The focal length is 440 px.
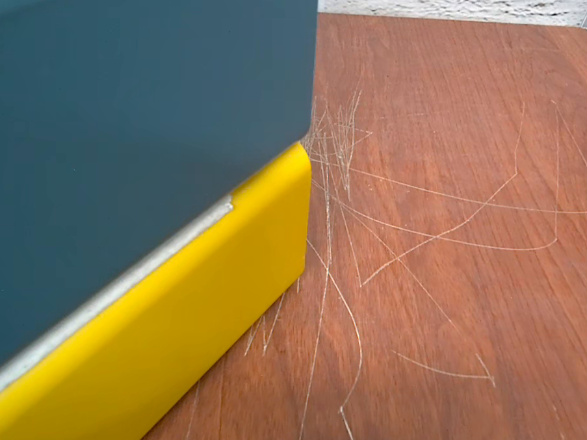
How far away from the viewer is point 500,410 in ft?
0.572

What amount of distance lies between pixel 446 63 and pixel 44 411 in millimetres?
345

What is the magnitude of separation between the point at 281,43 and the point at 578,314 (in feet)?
0.628

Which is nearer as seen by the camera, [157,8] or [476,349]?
[157,8]

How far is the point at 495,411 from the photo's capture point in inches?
6.86

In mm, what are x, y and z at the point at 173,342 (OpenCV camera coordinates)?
(-37, 37, 145)

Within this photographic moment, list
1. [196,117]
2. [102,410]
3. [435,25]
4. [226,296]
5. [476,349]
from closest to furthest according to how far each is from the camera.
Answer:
1. [196,117]
2. [102,410]
3. [226,296]
4. [476,349]
5. [435,25]

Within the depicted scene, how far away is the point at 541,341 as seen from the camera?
0.195m

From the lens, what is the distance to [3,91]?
78 mm

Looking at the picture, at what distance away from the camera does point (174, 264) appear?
13.1cm

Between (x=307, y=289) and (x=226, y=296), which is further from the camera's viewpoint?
(x=307, y=289)

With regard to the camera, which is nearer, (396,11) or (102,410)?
(102,410)

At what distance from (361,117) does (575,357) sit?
19.2cm

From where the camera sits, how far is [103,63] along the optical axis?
0.289 feet

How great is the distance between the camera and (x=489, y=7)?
0.429 m

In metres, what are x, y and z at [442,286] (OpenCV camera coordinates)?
(0.077, 0.032, 0.214)

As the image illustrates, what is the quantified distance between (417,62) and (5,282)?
1.088 feet

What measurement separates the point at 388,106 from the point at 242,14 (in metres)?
0.224

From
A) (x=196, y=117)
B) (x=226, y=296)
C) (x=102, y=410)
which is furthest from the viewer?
(x=226, y=296)

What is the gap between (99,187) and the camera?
3.94 inches

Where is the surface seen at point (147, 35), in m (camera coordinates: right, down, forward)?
(-0.028, -0.034, 0.092)

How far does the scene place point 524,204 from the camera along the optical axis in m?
0.253

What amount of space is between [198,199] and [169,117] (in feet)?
0.087
